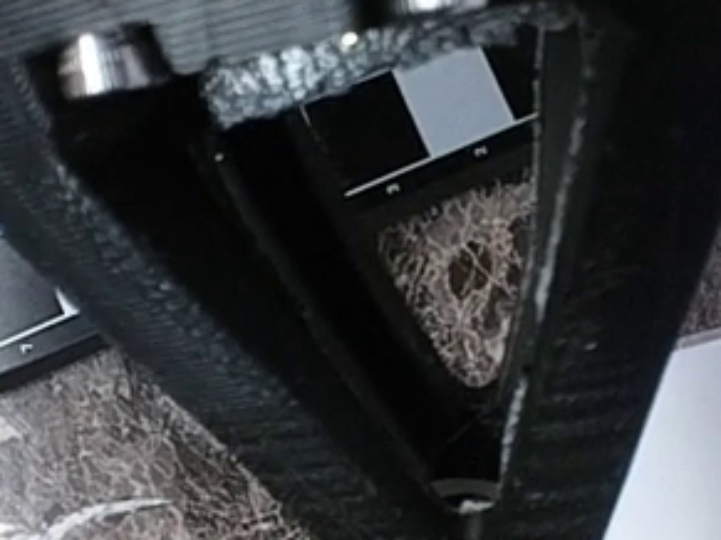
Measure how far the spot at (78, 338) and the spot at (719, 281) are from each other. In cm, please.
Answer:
~22.6 cm
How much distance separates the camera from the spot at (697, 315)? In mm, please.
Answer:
~294 mm
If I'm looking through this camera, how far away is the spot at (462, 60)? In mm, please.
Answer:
~275 mm
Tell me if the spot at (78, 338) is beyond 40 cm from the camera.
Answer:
no
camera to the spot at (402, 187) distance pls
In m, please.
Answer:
~0.271 m
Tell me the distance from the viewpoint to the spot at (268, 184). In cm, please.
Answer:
~7.7 cm
